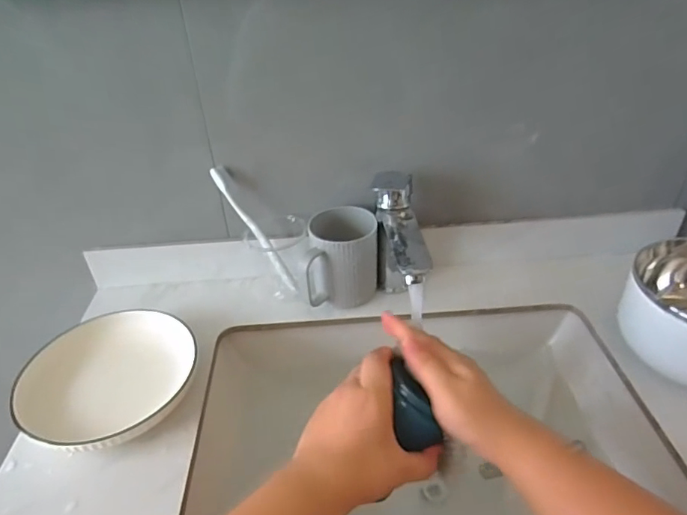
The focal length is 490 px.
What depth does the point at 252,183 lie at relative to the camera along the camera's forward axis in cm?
59.9

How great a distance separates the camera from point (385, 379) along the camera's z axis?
16.62 inches

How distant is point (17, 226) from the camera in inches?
25.97

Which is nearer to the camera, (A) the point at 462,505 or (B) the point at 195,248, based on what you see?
(A) the point at 462,505

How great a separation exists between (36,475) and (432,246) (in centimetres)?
49.9

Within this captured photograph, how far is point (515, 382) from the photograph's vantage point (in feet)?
1.939

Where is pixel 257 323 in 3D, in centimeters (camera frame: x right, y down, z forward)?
(-10.6, 8.1, 59.8)

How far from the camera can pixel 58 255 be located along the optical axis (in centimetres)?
69.1

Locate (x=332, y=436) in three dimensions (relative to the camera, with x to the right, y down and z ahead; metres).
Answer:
(-0.009, 0.146, 0.397)

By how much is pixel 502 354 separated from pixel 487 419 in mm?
230

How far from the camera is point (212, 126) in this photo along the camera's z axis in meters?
0.910

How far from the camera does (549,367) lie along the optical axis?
1.959 feet

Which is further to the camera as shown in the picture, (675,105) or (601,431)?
(675,105)

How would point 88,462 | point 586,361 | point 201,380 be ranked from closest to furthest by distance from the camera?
1. point 88,462
2. point 201,380
3. point 586,361

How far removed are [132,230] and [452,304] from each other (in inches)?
17.91

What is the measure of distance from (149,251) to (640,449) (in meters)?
0.610

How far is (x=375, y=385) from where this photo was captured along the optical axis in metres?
0.414

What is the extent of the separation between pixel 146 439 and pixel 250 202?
0.286 m

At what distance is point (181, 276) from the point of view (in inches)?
26.07

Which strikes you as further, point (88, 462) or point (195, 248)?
point (195, 248)

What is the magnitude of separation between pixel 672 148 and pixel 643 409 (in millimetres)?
341

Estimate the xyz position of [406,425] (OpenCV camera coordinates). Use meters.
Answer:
(0.054, 0.145, 0.421)

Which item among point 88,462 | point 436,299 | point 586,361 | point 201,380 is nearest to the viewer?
point 88,462
